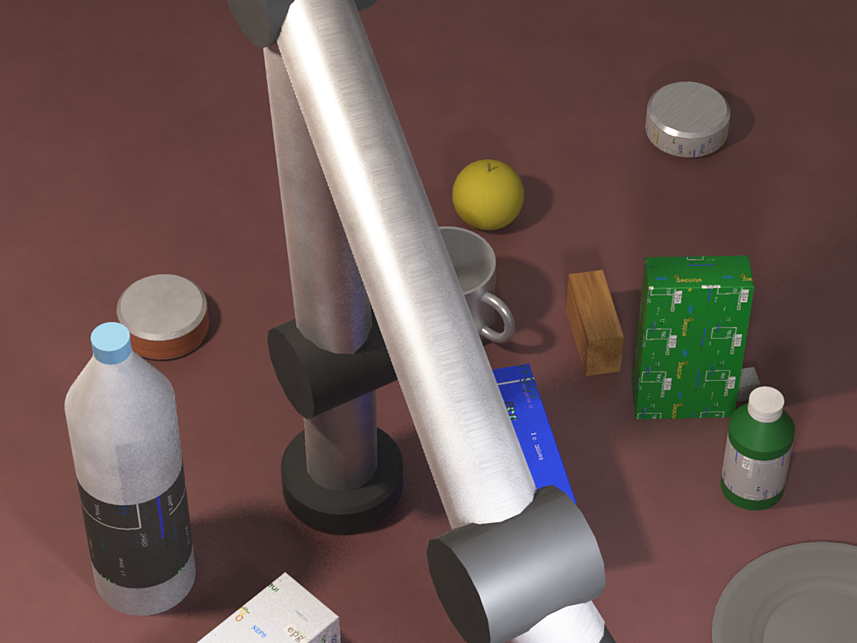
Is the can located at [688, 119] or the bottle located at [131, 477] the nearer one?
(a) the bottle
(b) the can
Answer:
(a) the bottle
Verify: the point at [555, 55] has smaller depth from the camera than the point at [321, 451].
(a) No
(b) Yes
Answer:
(a) No
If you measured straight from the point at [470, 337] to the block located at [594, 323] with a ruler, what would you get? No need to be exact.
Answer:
2ft
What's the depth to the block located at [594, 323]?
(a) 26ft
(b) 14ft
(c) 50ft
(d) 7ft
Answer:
(d) 7ft
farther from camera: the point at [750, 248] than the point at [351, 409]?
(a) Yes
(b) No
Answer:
(a) Yes
